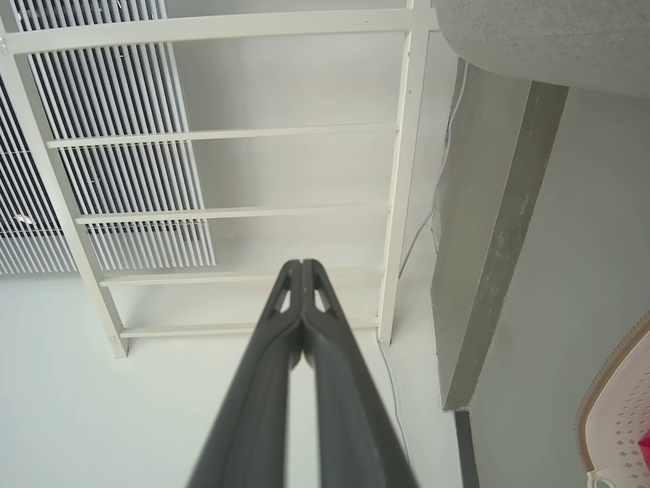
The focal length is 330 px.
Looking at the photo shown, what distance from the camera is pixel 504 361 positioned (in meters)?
0.833

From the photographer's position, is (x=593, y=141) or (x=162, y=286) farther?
(x=162, y=286)

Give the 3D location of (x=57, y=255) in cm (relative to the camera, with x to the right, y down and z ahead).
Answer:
(-88.7, 3.8, 100.5)

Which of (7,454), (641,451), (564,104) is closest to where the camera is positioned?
(641,451)

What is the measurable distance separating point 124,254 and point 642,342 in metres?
1.052

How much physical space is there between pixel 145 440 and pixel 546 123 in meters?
1.254

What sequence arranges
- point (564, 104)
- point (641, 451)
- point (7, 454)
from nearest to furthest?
point (641, 451), point (564, 104), point (7, 454)

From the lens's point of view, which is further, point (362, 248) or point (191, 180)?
point (362, 248)

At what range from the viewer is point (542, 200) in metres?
0.677

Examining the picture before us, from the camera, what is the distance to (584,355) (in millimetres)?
597

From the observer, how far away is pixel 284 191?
104.2cm

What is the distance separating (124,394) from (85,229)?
0.522 meters

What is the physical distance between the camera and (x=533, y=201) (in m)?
0.692

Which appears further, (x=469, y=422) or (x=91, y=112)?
(x=469, y=422)

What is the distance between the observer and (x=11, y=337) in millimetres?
968

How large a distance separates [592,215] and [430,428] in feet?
2.421

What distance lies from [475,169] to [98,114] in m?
0.869

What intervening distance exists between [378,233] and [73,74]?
917 mm

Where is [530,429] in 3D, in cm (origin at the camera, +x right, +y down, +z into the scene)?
(44.2, 40.0, 74.5)

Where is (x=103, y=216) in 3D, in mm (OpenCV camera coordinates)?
(-565, -70, 790)

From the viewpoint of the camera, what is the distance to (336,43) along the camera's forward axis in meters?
0.844

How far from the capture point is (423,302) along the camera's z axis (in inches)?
43.06

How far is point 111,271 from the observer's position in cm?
91.7
